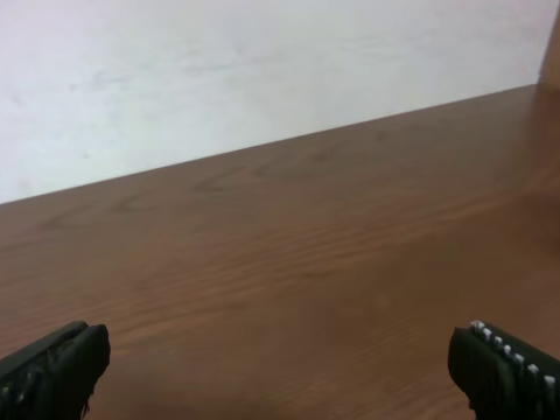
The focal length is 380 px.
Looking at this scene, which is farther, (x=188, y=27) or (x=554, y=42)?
(x=554, y=42)

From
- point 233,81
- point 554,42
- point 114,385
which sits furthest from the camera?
point 554,42

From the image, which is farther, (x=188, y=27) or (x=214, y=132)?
(x=214, y=132)

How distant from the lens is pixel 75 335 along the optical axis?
0.08 m

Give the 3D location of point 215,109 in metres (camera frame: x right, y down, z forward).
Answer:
(-0.101, -0.158, 0.594)

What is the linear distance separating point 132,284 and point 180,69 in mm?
323

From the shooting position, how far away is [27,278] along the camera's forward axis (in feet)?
1.28

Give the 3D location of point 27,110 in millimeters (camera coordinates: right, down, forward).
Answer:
(-325, -128, 485)

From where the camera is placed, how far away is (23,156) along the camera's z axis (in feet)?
1.67

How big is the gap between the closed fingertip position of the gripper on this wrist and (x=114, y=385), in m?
0.24

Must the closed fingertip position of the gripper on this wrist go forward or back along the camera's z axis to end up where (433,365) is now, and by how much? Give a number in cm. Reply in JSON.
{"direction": "forward", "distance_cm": 18.7}

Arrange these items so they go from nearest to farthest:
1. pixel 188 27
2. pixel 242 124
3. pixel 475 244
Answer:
pixel 475 244 → pixel 188 27 → pixel 242 124

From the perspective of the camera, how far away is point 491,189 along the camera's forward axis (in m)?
0.51

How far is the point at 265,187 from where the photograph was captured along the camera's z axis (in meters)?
0.54

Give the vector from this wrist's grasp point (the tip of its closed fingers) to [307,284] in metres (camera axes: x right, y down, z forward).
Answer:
(0.027, 0.037, 0.269)

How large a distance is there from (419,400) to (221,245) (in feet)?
0.81

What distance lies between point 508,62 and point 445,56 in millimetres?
219

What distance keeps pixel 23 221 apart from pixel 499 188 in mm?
631

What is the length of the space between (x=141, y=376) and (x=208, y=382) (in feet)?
0.17

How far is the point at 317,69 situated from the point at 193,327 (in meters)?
0.49

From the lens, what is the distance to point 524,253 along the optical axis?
15.30 inches

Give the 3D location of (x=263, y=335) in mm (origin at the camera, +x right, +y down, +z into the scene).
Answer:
(-14, 104, 314)

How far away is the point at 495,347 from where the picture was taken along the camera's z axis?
7.8 cm

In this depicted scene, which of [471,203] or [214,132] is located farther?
[214,132]

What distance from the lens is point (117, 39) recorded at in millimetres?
494

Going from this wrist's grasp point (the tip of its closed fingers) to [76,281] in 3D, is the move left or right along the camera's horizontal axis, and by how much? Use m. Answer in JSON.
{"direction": "left", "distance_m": 0.205}

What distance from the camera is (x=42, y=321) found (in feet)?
1.11
